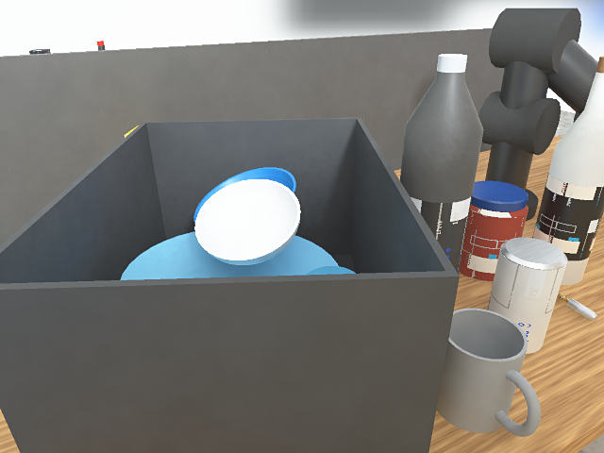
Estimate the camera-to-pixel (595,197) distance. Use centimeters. About 57.6 centimetres.
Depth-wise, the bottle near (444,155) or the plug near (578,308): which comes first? The bottle.
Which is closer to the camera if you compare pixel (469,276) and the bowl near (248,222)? The bowl near (248,222).
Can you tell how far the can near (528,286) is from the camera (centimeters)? About 47.2 centimetres.
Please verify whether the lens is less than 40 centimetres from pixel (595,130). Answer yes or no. No.
